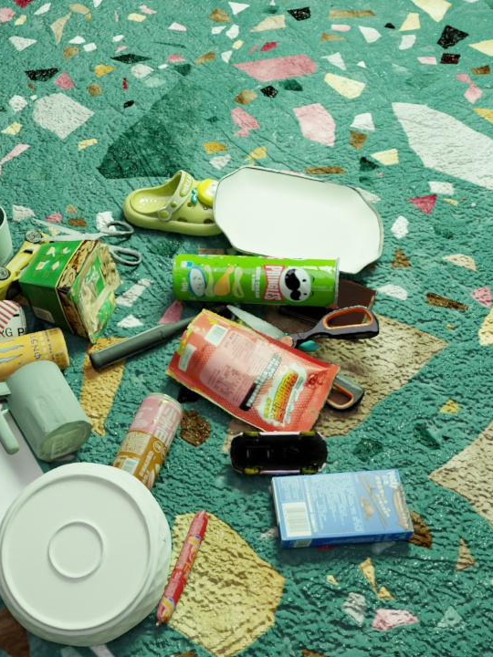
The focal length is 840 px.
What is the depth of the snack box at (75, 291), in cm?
119.3
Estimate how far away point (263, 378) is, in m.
1.077
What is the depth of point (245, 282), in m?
1.158
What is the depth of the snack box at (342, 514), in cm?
101.3
